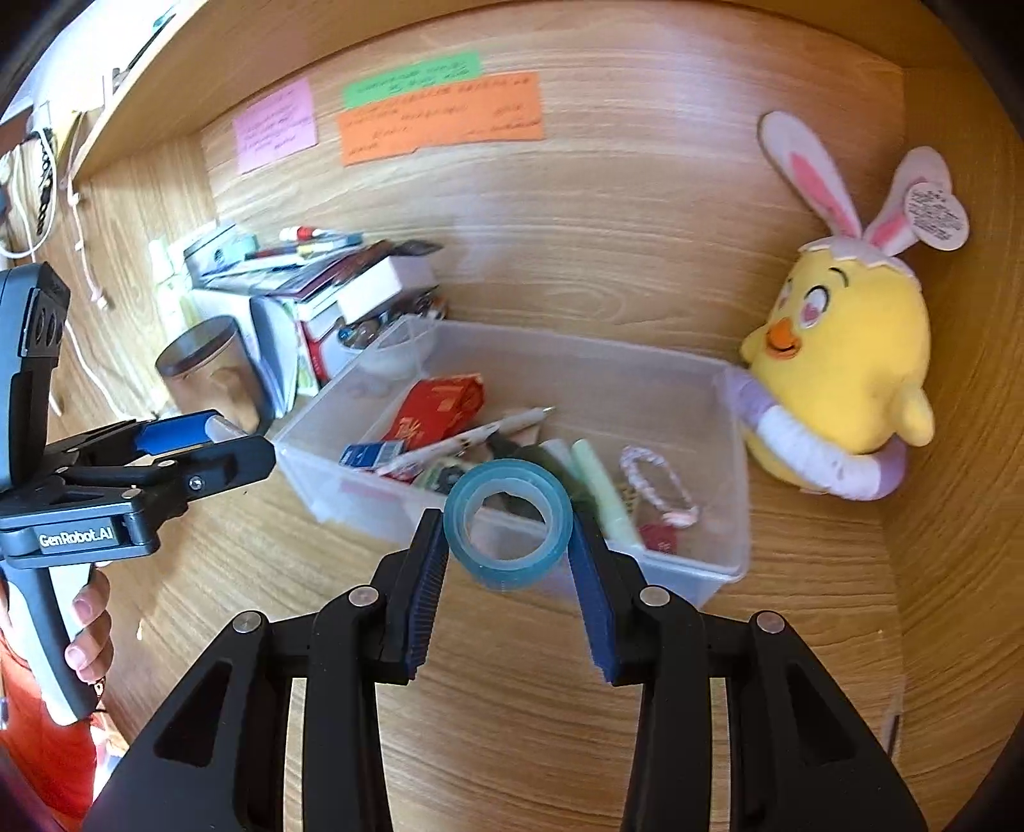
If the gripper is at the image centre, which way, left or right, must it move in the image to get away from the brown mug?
right
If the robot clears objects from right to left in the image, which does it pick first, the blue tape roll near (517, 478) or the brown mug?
the blue tape roll
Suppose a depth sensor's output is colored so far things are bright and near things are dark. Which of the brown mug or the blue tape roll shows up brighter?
the brown mug
